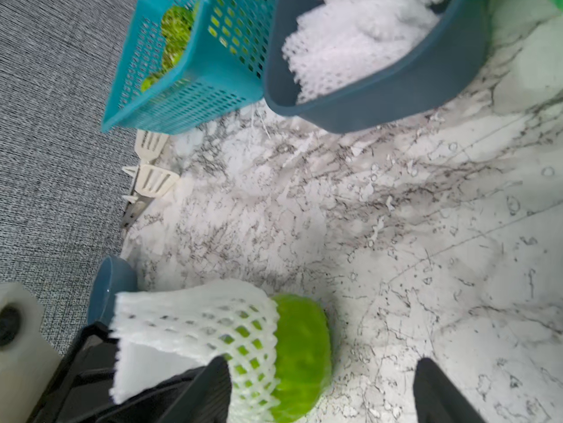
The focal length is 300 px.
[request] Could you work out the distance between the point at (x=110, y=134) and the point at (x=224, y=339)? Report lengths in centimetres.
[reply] 71.5 centimetres
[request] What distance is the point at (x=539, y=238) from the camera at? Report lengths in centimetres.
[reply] 13.8 centimetres
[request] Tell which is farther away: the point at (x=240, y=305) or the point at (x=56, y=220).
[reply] The point at (x=56, y=220)
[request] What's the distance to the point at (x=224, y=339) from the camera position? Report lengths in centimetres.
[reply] 17.2 centimetres
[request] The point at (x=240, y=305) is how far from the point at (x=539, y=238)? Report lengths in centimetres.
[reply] 16.9 centimetres
